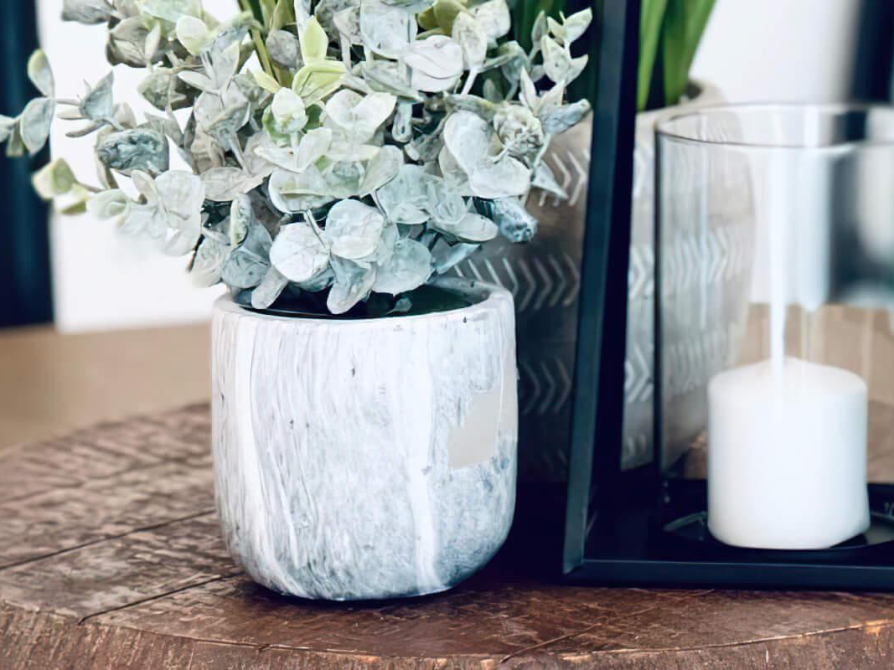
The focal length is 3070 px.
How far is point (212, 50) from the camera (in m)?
1.013
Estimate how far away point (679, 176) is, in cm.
108.3
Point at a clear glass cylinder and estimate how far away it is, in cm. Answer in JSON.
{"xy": [795, 325], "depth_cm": 105.7}
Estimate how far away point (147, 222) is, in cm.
100.2
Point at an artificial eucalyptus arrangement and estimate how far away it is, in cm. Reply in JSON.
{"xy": [317, 96], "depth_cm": 100.6}
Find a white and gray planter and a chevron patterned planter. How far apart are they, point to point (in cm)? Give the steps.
White and gray planter: at (364, 445), depth: about 101.7 cm
Chevron patterned planter: at (562, 289), depth: about 112.4 cm
Gap in the image plane: about 7.3 cm
Depth gap = 112.4 - 101.7 = 10.7 cm
Straight-line distance = sqrt(gap in the image plane^2 + depth gap^2) = sqrt(7.3^2 + 10.7^2) = 13.0 cm
